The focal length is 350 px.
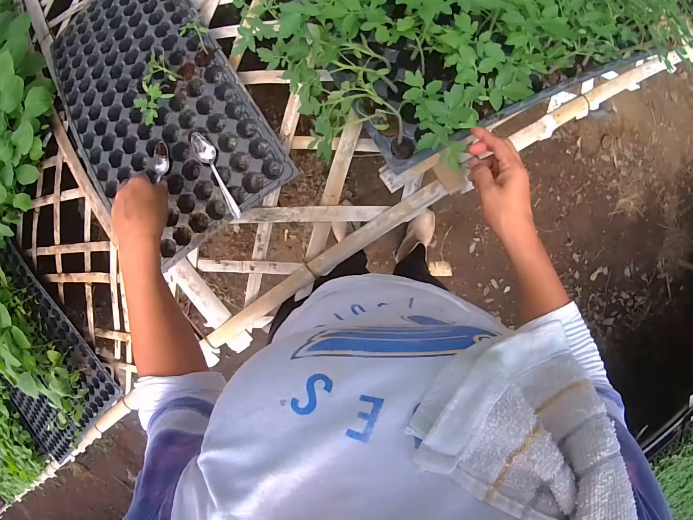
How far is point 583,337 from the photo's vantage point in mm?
339

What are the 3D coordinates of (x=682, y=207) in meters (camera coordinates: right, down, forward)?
(2.053, -0.381, 1.353)

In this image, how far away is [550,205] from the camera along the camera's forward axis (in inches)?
54.76

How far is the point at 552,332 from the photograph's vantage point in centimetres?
18.3

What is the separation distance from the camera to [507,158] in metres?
0.36

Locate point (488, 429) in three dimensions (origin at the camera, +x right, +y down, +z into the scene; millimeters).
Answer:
(72, 86, 151)

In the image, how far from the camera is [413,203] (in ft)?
1.72

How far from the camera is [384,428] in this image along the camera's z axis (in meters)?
0.17

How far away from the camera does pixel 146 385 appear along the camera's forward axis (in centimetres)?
33.0

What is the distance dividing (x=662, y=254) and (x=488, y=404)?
7.526 ft

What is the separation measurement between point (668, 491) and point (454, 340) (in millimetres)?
1518

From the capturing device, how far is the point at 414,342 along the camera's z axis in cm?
21.0

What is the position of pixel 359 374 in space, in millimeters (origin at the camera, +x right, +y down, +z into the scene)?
(7, 64, 187)

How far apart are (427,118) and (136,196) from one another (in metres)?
0.36

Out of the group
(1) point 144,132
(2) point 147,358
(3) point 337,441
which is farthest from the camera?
(1) point 144,132

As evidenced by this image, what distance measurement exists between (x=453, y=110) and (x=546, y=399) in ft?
0.96

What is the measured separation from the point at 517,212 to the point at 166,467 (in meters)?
0.43

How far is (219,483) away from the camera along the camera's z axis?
14.9 centimetres

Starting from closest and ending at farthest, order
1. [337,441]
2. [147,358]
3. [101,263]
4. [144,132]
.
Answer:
[337,441]
[147,358]
[144,132]
[101,263]

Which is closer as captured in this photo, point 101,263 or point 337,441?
point 337,441

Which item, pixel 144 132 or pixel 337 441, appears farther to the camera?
pixel 144 132

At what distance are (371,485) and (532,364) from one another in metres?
0.12
